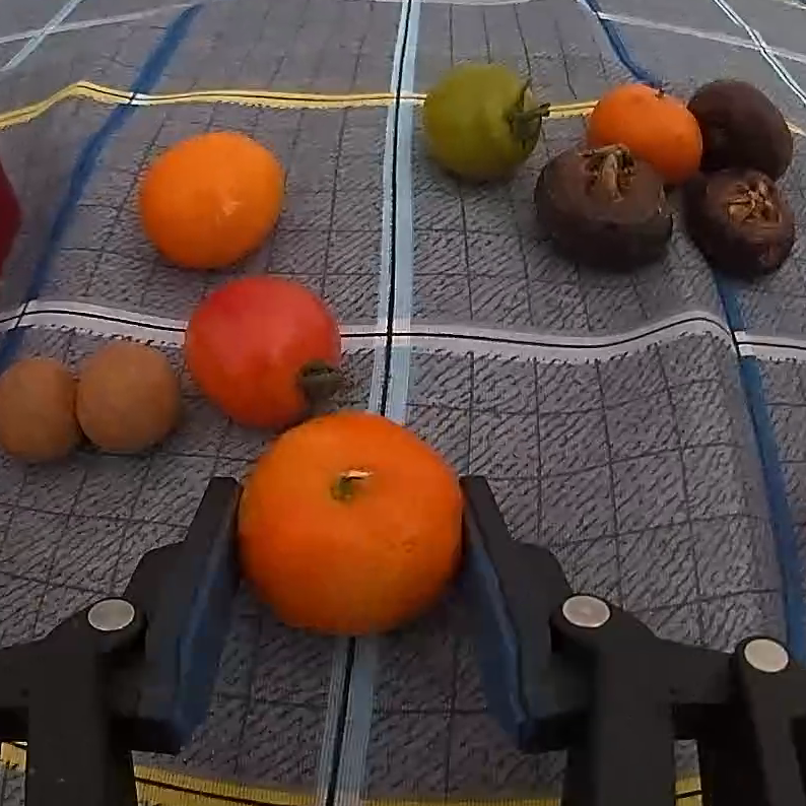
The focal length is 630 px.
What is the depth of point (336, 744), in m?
0.10
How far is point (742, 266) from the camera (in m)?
0.16
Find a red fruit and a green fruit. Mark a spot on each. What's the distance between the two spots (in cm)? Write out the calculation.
Red fruit: pixel (260, 344), depth ≈ 12.5 cm
Green fruit: pixel (480, 115), depth ≈ 17.0 cm
Difference across the image ≈ 8.6 cm
Depth difference = 17.0 - 12.5 = 4.5 cm
Total distance = sqrt(difference across the image^2 + depth difference^2) = sqrt(8.6^2 + 4.5^2) = 9.7 cm
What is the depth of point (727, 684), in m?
0.06
